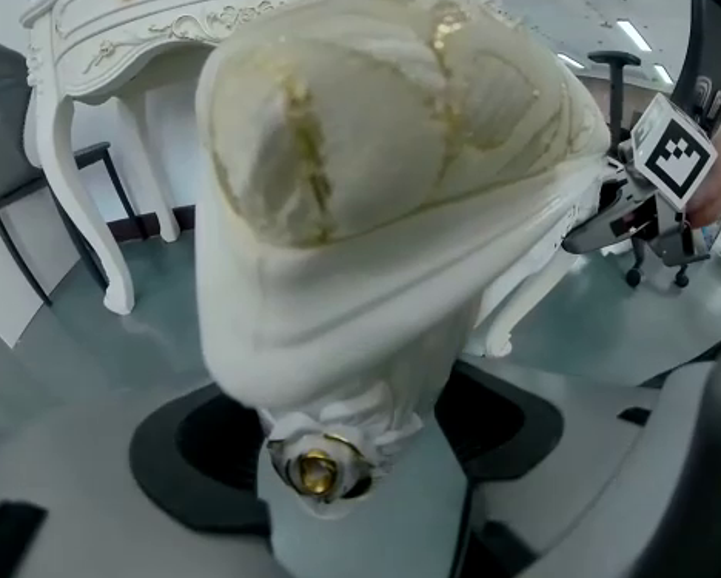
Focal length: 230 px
how far away is the surface at (160, 201) from the camera in this shot
A: 94cm B: 62cm
B: 62cm
Tell me which of the surface at (191, 272) and the surface at (188, 344) sits nearer to the lens.
A: the surface at (188, 344) B: the surface at (191, 272)
A: the surface at (188, 344)
Let me check the distance from the surface at (197, 174) to the surface at (162, 261).
A: 69cm B: 33cm C: 48cm
B: 33cm
What is the distance between the camera and the surface at (153, 170)?
A: 55cm B: 29cm
A: 55cm
Taking depth into account, what's the distance between the surface at (191, 272) and the surface at (153, 170)?
A: 24cm B: 40cm C: 65cm D: 15cm
B: 40cm
what depth is the surface at (162, 261) at
A: 63cm B: 120cm C: 33cm
A: 63cm
In this picture, how far from the camera is the surface at (184, 304)?
A: 114cm B: 52cm C: 250cm D: 550cm
B: 52cm
how far is it the surface at (188, 344) to the surface at (160, 201)
A: 56cm B: 106cm C: 30cm
A: 56cm
